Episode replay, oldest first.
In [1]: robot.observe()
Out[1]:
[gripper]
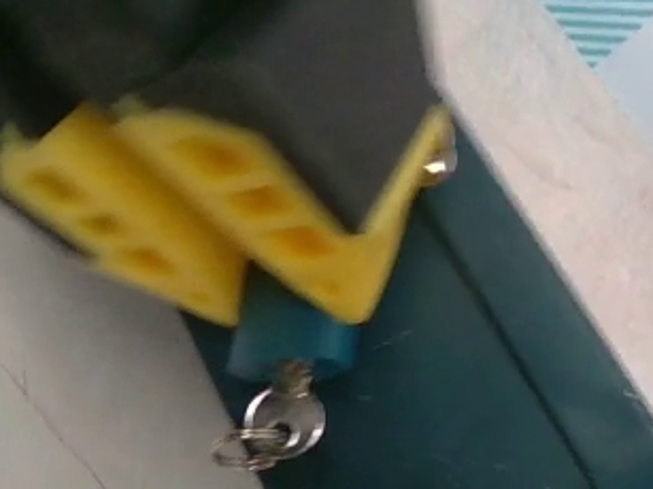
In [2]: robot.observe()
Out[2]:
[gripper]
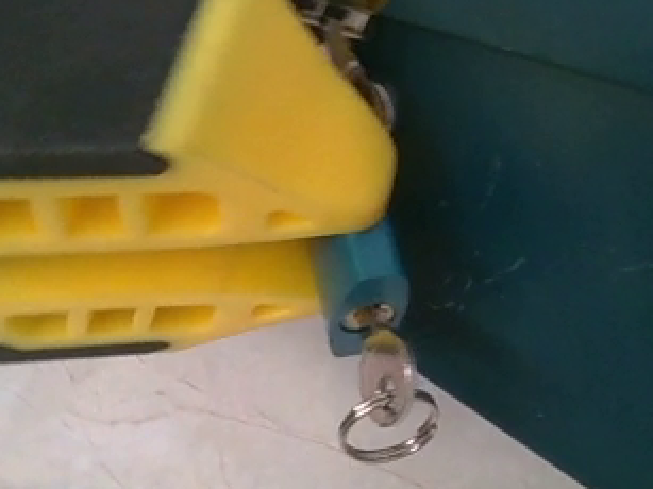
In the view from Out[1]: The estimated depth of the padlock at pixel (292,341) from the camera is 15.6 cm.
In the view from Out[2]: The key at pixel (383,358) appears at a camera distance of 12.2 cm.
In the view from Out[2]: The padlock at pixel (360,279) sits 11.9 cm from the camera.
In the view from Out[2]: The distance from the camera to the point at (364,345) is 12.5 cm.
